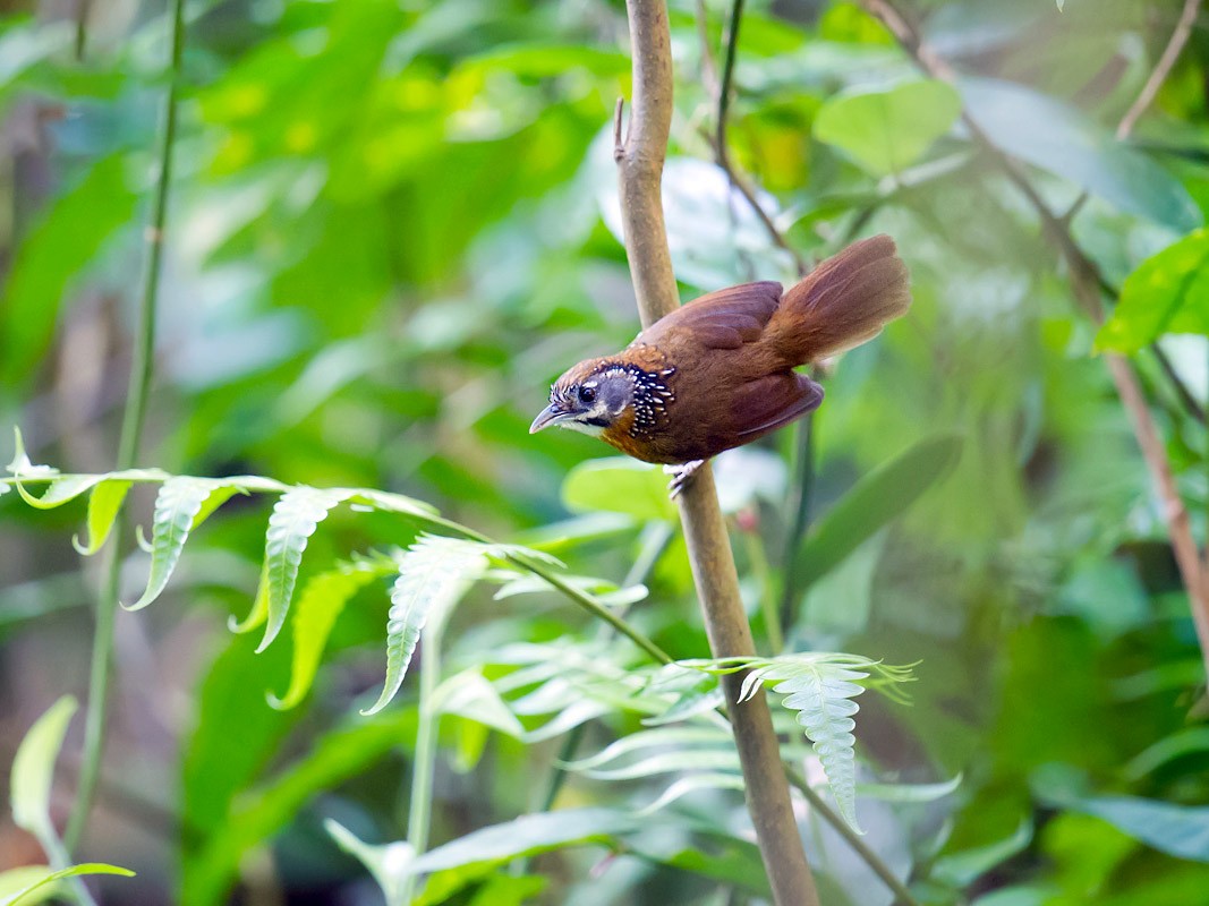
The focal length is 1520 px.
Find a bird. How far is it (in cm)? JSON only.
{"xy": [729, 361], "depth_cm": 53.7}
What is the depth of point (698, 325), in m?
0.53
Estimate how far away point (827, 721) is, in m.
0.45
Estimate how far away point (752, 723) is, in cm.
52.9
